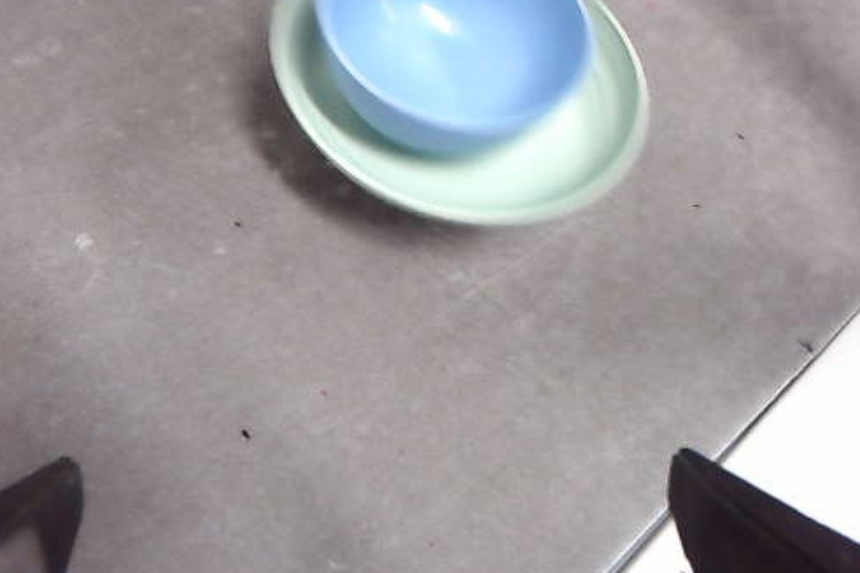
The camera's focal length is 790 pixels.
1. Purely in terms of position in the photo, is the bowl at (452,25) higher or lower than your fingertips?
Higher.
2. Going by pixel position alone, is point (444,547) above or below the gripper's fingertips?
Below.
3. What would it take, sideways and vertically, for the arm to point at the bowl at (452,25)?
Right by 42 millimetres, then up by 50 millimetres.
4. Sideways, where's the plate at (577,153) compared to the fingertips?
Right by 112 millimetres.
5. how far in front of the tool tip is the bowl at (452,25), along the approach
390 millimetres.
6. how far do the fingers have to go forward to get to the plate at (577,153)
346 millimetres.
